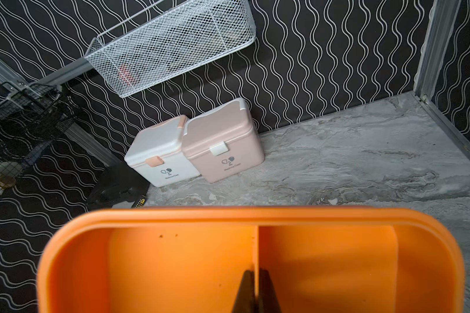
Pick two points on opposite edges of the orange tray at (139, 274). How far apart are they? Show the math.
True size ≈ 17.7 cm
Opposite edges: (37, 278), (464, 277)
Size in the image = sqrt((464 - 37)^2 + (278 - 277)^2) = 427 px
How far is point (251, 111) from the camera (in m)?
0.714
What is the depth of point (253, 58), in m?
0.590
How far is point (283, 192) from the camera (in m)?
0.550
